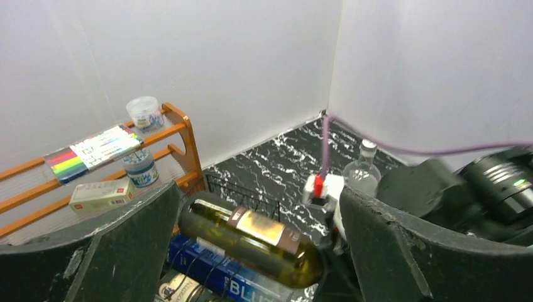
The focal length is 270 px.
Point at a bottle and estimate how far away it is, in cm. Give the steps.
Location: (232, 229)
Opposite edges: (241, 263), (264, 216)
Size in pixels = sqrt((264 - 241)**2 + (263 - 216)**2) = 52 px
True size ~ 7.1 cm
Distance = focal length * true size / size in pixels = 270 * 7.1 / 52 = 36.9 cm
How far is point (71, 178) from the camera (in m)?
0.427
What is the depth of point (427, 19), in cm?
70.9
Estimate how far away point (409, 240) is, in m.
0.077
